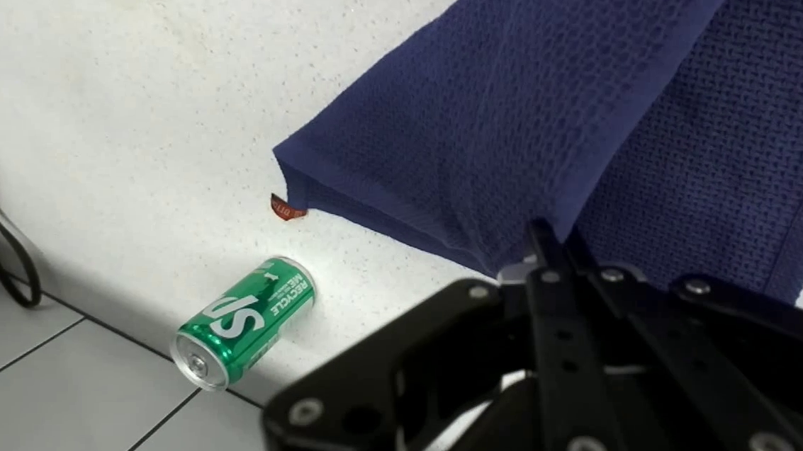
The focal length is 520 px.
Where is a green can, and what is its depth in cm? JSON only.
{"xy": [247, 323], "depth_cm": 38.4}
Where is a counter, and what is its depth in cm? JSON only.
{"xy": [142, 133], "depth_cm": 45.6}
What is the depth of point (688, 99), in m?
0.26
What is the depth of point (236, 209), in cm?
44.7
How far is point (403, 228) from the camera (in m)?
0.36
